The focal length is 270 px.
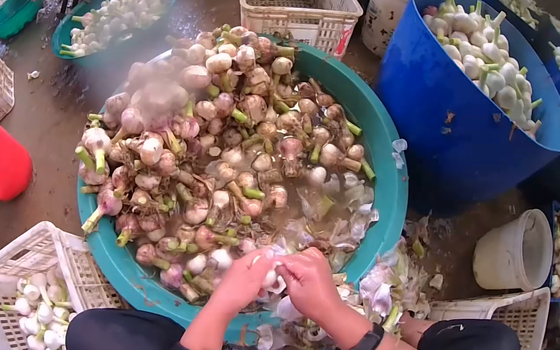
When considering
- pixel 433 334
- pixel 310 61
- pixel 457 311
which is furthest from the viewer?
pixel 310 61

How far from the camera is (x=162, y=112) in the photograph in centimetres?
45.4

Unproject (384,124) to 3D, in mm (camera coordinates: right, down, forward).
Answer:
(257, -119, 617)

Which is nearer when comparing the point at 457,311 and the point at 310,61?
the point at 457,311

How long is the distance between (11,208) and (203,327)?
913mm

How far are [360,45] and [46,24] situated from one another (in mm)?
1908

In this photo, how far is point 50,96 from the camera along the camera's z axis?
765mm

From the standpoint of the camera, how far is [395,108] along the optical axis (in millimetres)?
628

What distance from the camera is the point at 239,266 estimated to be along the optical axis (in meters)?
0.37

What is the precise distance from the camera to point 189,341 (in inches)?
11.37

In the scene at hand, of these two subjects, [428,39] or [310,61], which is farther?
[310,61]

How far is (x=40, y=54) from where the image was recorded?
852 mm

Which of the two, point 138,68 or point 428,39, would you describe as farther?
point 138,68

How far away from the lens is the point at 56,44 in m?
0.68

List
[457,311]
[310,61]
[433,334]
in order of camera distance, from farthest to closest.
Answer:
[310,61], [457,311], [433,334]

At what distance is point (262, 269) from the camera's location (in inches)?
14.39

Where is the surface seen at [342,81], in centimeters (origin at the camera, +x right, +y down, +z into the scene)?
(17.1, -24.3, 67.7)

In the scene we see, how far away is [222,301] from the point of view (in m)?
0.31

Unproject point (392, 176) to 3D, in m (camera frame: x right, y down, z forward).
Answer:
(0.260, 0.006, 0.583)

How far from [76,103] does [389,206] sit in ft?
3.50

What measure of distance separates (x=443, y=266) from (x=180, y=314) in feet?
2.53

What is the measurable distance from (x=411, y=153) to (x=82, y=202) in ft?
2.64

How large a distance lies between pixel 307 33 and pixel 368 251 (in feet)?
2.11
